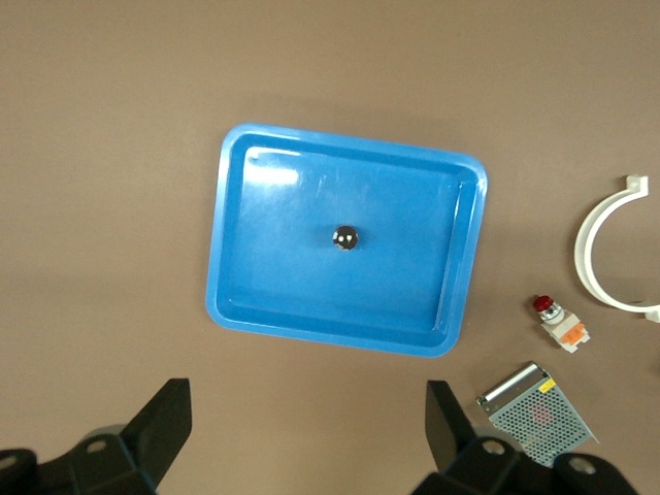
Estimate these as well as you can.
In the wrist camera image, does the blue tray located at <232, 299> need to be moved right or left to be at the capacitor?
Answer: right
Based on the image, is the blue tray located at <232, 299> more than 80 cm across? Return a boolean.
Answer: false
